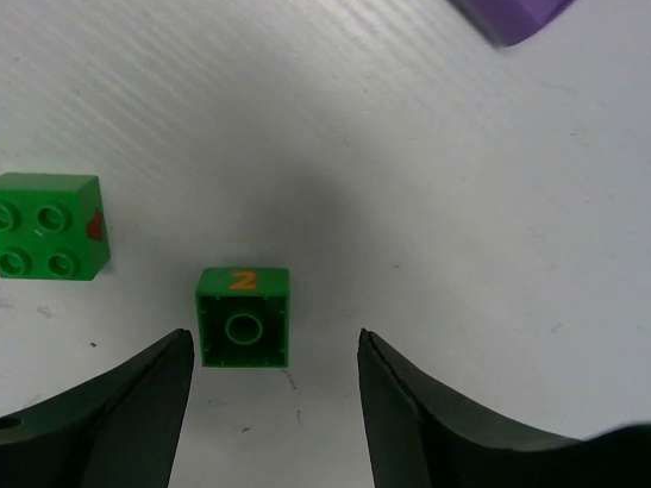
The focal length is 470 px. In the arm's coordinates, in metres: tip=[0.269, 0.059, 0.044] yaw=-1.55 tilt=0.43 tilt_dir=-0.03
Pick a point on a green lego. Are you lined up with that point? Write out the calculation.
Green lego: pixel (44, 218)
Where the gripper would land: (275, 315)
Gap right in the picture ≈ -0.073 m
Gap up in the picture ≈ 0.036 m
Picture right, in the arm's axes = (cos(yaw), sin(yaw)) = (cos(-1.55), sin(-1.55)) = (0.021, -1.000)
Picture up, in the arm's axes = (-sin(yaw), cos(yaw)) = (1.000, 0.021)
Move = gap right * picture right + gap up * picture up = -0.073 * (0.021, -1.000) + 0.036 * (1.000, 0.021) = (0.034, 0.074) m
New position = tip + move = (0.269, 0.059) + (0.034, 0.074) = (0.303, 0.133) m
Length of the move = sqrt(0.034^2 + 0.074^2) = 0.081 m
Lined up (within 0.02 m)? 0.081 >= 0.02, so no
